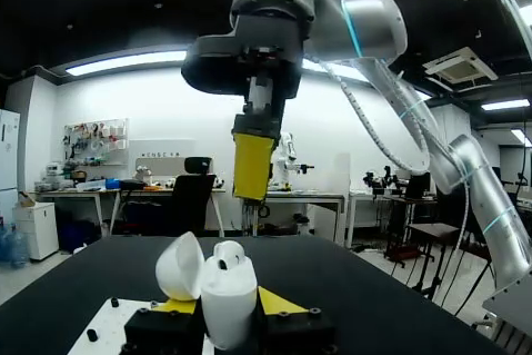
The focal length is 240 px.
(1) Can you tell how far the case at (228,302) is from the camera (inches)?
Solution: Approx. 3.9 inches.
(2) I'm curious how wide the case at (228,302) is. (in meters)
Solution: Approx. 0.027 meters.
